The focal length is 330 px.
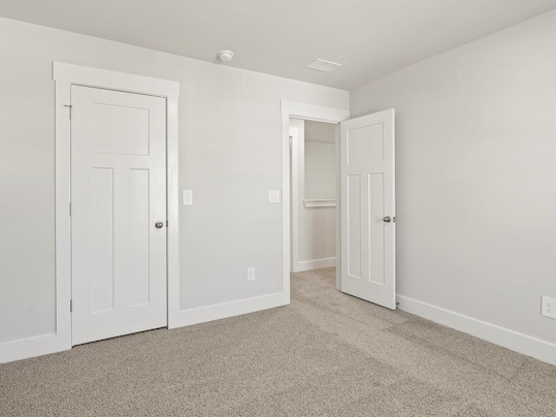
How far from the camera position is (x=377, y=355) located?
7.74 feet

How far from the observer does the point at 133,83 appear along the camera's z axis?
2708 mm

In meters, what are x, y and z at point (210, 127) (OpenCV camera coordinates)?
(-0.63, -0.76, 3.08)

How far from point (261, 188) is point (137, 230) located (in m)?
1.23

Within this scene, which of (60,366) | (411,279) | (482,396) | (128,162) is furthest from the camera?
(411,279)

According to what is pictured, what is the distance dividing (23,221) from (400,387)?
2728 millimetres

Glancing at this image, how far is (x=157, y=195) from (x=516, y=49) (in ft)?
9.91

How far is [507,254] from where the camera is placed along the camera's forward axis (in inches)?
97.3

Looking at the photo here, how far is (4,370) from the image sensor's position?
2.24 metres

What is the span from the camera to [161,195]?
286 centimetres

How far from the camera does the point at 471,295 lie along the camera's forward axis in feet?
8.92

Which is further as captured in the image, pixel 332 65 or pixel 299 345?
pixel 332 65

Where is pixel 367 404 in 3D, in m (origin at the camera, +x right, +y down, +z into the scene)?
(0.49, 1.05, 1.81)

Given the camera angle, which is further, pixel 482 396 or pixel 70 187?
pixel 70 187

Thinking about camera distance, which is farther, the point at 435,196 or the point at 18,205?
the point at 435,196

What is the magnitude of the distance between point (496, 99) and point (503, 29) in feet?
1.69

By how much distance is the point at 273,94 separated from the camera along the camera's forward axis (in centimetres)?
341

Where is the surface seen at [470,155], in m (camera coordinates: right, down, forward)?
(1.60, -0.44, 2.68)

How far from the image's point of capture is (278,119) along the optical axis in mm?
3438

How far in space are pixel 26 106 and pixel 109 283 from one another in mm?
1430

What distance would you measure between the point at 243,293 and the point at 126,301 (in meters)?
1.05

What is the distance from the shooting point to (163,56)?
2850 mm

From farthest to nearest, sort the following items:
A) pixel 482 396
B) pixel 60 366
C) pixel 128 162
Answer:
pixel 128 162
pixel 60 366
pixel 482 396
